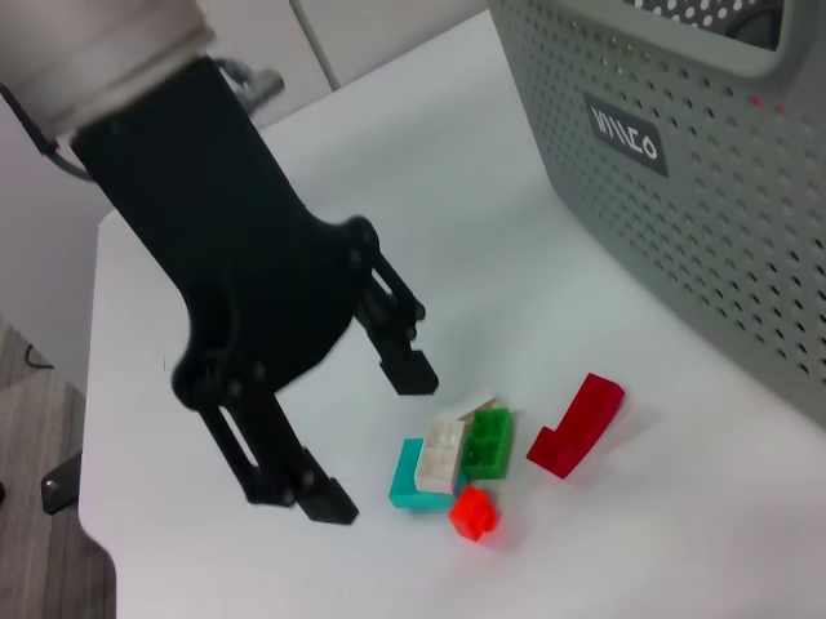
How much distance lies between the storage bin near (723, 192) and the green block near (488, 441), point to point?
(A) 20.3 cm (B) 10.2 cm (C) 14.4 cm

C

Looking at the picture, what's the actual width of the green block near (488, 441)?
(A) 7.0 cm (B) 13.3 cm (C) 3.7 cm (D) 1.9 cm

D

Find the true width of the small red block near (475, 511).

1.9 cm.

